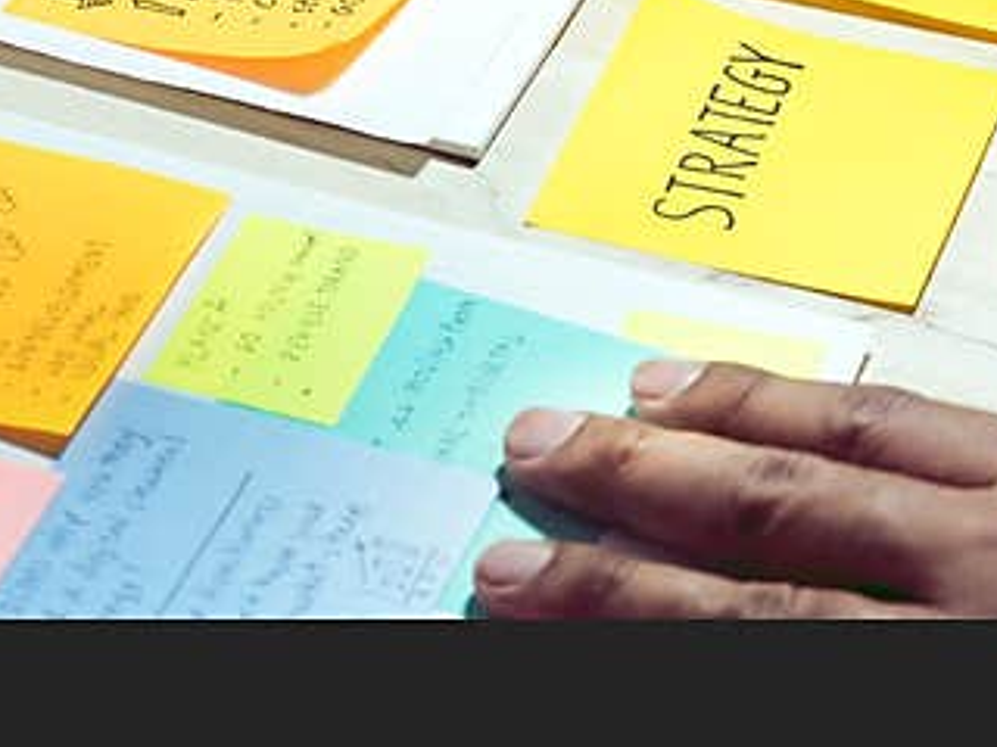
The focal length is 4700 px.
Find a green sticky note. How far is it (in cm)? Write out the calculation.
Pixel: (288, 319)
Edge pixels: (151, 381), (425, 253)
Size in pixels = sqrt((425 - 151)^2 + (381 - 253)^2) = 302 px
True size ≈ 5.5 cm
Depth = focal length * true size / size in pixels = 4700 * 5.5 / 302 = 85.6 cm
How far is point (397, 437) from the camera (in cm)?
83.4
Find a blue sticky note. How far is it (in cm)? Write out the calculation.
Pixel: (238, 521)
Edge pixels: (38, 521), (481, 521)
Size in pixels = 481 - 38 = 443 px
True size ≈ 7.7 cm
Depth = focal length * true size / size in pixels = 4700 * 7.7 / 443 = 81.7 cm
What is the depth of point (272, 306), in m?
0.860
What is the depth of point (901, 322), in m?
0.849
